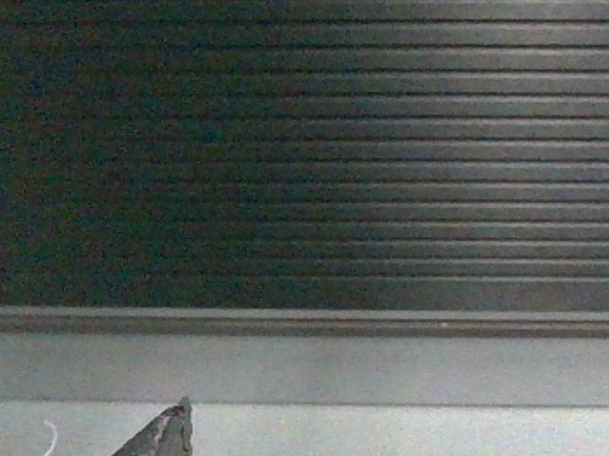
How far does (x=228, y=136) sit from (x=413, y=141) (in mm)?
183

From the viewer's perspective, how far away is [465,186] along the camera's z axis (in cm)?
69.9

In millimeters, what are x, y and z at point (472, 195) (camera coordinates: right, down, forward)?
(172, -34, 701)

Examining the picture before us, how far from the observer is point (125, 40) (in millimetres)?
682

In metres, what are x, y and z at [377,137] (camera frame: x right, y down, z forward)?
(0.073, -0.089, 0.693)

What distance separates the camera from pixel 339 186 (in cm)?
71.7

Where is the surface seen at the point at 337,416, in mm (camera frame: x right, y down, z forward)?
(42, 236, 861)

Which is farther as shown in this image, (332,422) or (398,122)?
(332,422)

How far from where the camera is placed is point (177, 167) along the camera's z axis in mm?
728

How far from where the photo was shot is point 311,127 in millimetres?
695

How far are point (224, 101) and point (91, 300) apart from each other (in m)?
0.294

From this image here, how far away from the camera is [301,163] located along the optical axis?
71.3 centimetres

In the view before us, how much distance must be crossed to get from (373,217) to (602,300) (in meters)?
0.273

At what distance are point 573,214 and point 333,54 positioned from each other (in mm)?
290

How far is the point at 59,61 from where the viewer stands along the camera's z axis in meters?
0.704

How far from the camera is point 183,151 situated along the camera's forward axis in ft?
2.366

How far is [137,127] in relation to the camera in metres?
0.716

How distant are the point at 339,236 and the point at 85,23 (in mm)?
310

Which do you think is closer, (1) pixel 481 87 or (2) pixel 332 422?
(1) pixel 481 87

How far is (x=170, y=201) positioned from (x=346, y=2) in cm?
26.8
